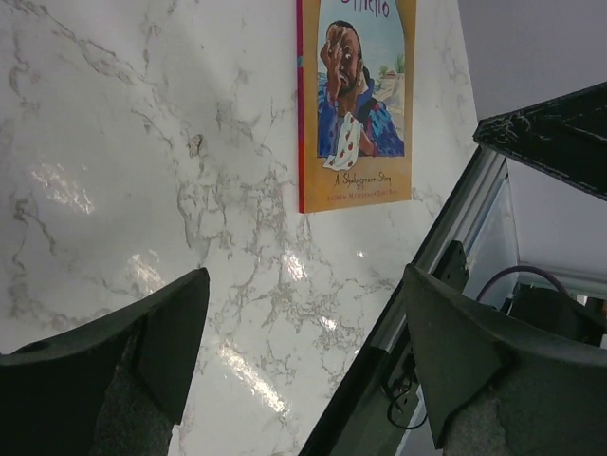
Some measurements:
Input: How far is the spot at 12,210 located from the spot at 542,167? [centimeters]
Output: 23.7 cm
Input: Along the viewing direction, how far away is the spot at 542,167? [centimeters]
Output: 18.8 cm
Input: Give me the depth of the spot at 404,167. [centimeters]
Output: 32.2 cm
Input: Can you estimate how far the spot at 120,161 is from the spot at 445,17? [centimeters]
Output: 35.9 cm
